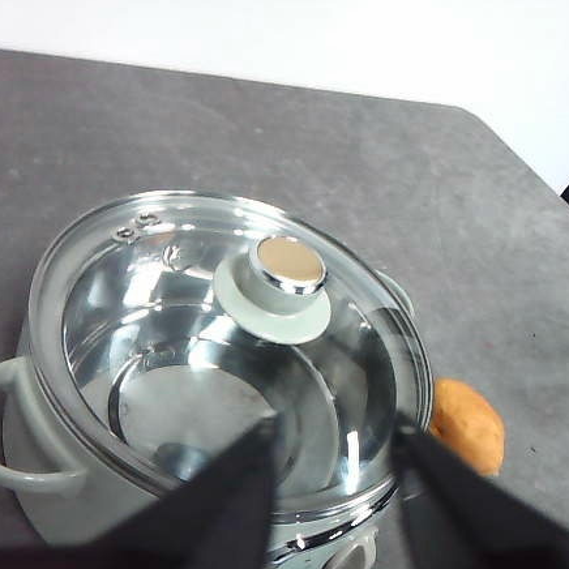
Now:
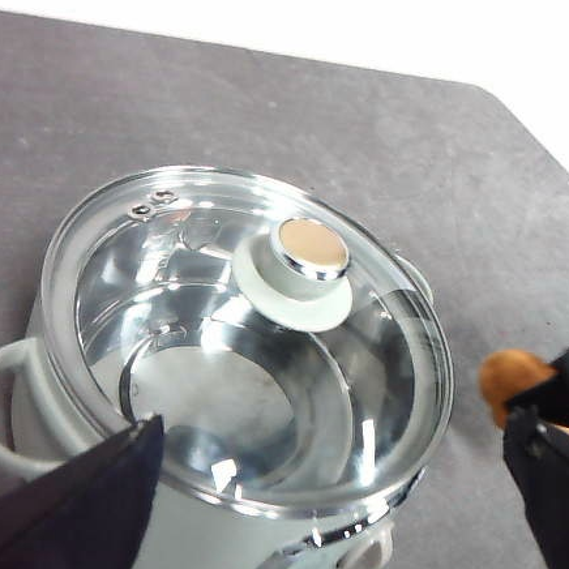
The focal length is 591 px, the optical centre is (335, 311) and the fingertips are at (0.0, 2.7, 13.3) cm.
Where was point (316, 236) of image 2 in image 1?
[293, 253]
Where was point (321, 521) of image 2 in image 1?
[305, 525]
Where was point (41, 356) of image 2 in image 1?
[29, 375]
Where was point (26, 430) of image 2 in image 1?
[17, 446]
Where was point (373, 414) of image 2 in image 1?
[357, 423]
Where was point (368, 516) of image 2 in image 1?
[352, 520]
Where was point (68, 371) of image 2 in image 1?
[55, 388]
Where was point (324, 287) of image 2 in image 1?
[302, 301]
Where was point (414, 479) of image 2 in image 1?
[396, 483]
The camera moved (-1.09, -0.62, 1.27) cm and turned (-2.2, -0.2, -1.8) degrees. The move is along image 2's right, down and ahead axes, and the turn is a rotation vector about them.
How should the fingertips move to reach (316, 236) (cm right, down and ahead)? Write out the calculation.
Same point in image 1: (293, 253)
Lens distortion: small
Without the rotation = (293, 253) rotated by (2.2, 0.2, 1.8) degrees = (297, 229)
Disparity in x = 297 - 316 = -19 px
Pixels from centre = 297 - 335 = -38 px
Depth = (focal length × move right - pixels from centre × move ahead) / disparity = (591 × (-1.09) - (-38) × 1.27) / (-19) = (-644.19 - (-48.26)) / (-19) = -595.93 / (-19) = 31.4 cm
Right of the camera = (x - centre x) × depth / focal length = (316 - 335) × 31.4 / 591 = -1.0 cm
Down from the camera = (y - centre y) × depth / focal length = (236 - 311) × 31.4 / 591 = -4.0 cm
Offset = (right, down, depth) - fingertips = (-1.0, -4.0, 31.4) - (0.0, 2.7, 13.3) = (-1.0, -6.7, 18.1) cm
Would closing now pinch that exact spot? no
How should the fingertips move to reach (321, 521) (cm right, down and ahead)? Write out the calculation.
Same point in image 1: (305, 525)
Lens distortion: small
Without the rotation = (305, 525) rotated by (2.2, 0.2, 1.8) degrees = (301, 499)
Disparity in y = 499 - 521 = -22 px
Pixels from centre = 499 - 311 = 188 px
Depth = (focal length × move down - pixels from centre × move ahead) / disparity = (591 × (-0.62) - 188 × 1.27) / (-22) = (-366.42 - 238.76) / (-22) = -605.18 / (-22) = 27.5 cm
Right of the camera = (x - centre x) × depth / focal length = (321 - 335) × 27.5 / 591 = -0.7 cm
Down from the camera = (y - centre y) × depth / focal length = (521 - 311) × 27.5 / 591 = 9.8 cm
Offset = (right, down, depth) - fingertips = (-0.7, 9.8, 27.5) - (0.0, 2.7, 13.3) = (-0.7, 7.1, 14.2) cm
Would closing now pinch that exact spot? no
